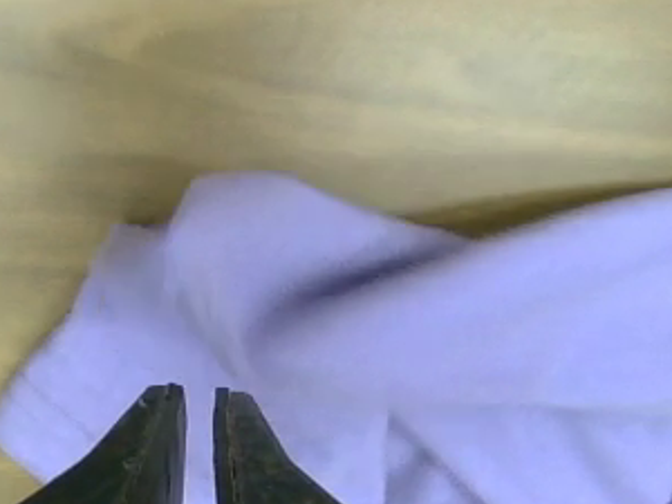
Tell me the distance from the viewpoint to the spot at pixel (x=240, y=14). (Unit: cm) Roughly 25.6 cm.
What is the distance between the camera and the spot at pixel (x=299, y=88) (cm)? It's roughly 26.4 cm from the lens.
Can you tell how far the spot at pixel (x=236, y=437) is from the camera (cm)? Maybe 11.3 cm.
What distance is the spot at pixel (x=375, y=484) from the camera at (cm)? The camera is 27.0 cm from the spot at pixel (x=375, y=484).
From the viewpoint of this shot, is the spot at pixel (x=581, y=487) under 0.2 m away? No
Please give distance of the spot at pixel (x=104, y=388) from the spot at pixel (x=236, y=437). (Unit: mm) About 160 mm, straight-line.
